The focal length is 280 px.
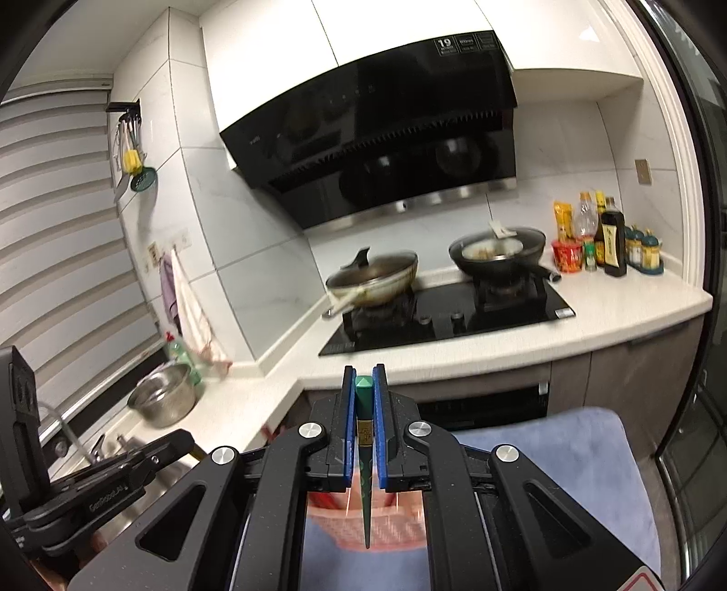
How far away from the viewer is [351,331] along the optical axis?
0.930m

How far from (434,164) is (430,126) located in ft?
0.556

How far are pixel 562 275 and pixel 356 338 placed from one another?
0.771m

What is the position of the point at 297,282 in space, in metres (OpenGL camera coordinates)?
(-0.276, 0.093, -1.112)

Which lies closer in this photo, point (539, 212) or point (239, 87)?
point (239, 87)

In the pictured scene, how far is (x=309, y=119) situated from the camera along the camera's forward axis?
2.241 ft

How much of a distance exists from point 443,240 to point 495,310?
43.4 centimetres

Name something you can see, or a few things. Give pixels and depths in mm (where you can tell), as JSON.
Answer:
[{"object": "blue mat", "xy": [585, 451], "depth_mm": 318}, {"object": "green chopstick", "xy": [365, 460]}, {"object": "pink basket", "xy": [350, 517], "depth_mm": 256}]

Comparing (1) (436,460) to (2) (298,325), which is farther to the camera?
(2) (298,325)

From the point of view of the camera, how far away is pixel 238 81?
640 mm

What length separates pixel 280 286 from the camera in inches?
39.51

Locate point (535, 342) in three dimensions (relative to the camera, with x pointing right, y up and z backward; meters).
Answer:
(0.399, -0.086, -0.573)

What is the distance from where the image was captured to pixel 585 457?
1.008 ft

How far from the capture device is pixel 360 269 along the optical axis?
2.999 feet

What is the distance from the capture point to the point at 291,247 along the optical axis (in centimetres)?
111.0

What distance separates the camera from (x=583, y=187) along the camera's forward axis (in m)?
0.823

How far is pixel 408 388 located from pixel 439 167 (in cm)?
73.3

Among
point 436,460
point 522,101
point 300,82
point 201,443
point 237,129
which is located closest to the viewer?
point 436,460
